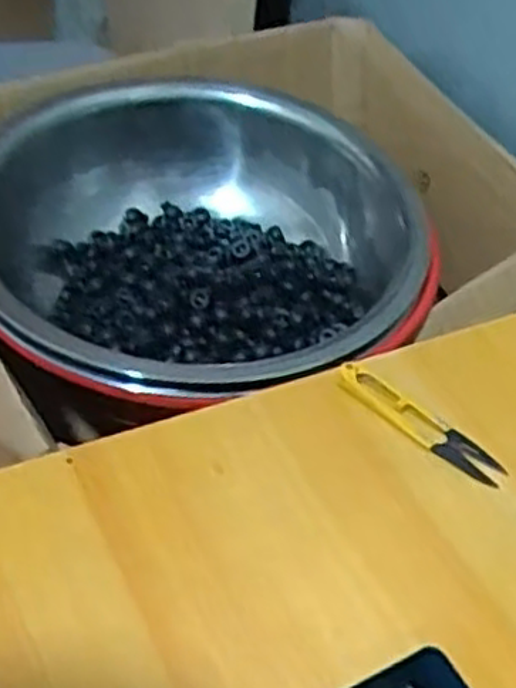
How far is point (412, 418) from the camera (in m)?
0.50
